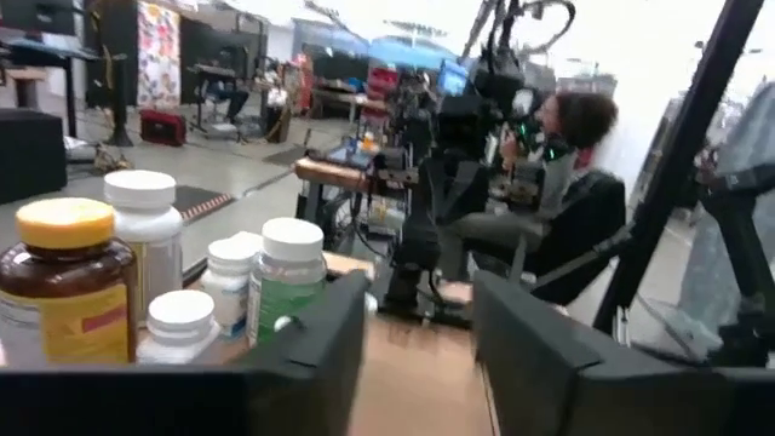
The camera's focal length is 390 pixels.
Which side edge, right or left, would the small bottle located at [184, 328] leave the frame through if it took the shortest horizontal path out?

Left

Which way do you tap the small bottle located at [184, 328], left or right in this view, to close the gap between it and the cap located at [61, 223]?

Left

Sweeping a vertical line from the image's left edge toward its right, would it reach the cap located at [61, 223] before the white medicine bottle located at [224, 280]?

Yes

